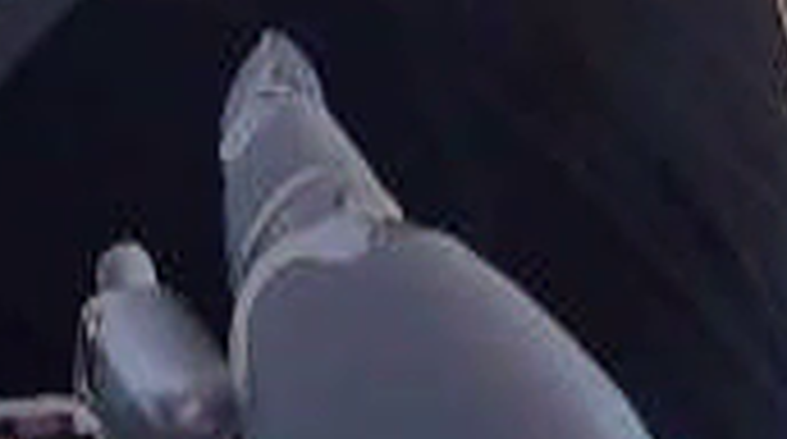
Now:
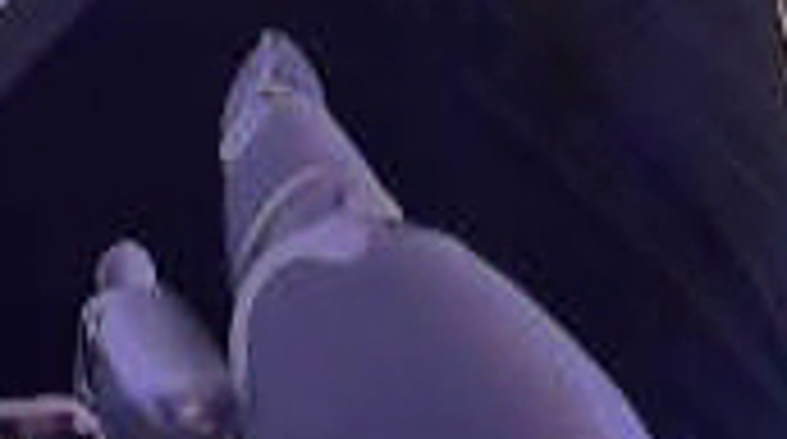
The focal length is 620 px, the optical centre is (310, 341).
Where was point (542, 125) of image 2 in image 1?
[542, 123]
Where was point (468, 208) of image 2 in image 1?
[469, 207]
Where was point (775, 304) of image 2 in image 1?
[775, 304]
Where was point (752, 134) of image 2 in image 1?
[753, 134]
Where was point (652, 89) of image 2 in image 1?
[652, 87]
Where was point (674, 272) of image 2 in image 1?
[675, 270]
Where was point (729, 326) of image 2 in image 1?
[729, 326]
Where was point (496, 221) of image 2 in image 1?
[496, 218]
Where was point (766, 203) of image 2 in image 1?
[766, 203]
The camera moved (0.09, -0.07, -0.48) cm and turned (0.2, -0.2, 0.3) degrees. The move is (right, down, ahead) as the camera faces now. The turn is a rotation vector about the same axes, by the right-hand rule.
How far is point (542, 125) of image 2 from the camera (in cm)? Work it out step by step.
Match in image 1: (542, 123)
Lens distortion: too large to triangulate
Depth by eye ~ 107.2 cm
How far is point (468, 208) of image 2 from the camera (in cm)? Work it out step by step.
Match in image 1: (469, 207)
Lens distortion: too large to triangulate
Depth by eye ~ 92.6 cm
